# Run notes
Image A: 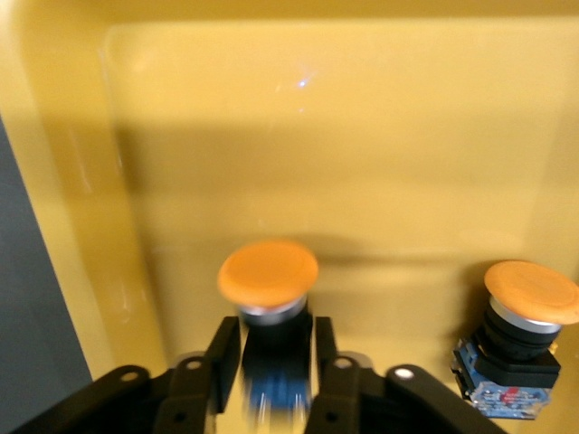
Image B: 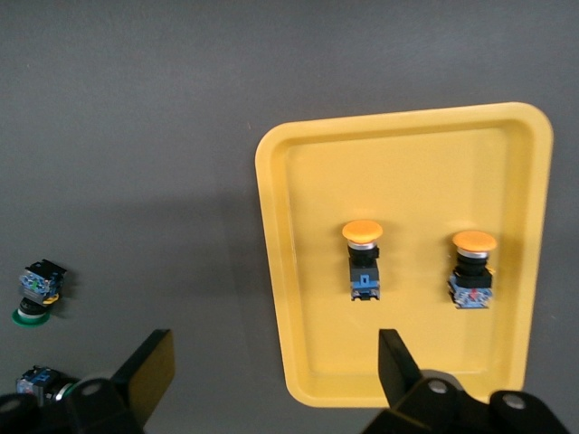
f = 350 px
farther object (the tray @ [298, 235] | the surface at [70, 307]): The surface at [70, 307]
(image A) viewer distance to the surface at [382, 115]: 146 millimeters
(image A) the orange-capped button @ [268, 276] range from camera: 128 millimeters
